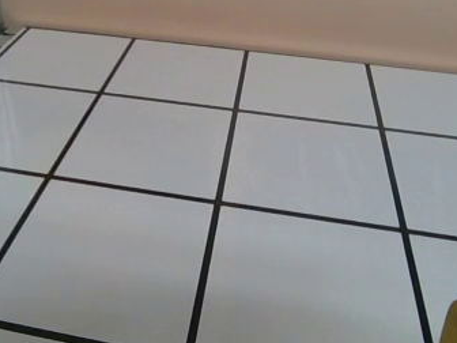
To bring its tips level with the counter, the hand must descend 4.7 inches.
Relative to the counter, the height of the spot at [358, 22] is 0.7 inches.
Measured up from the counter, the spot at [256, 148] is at 0.0 inches.
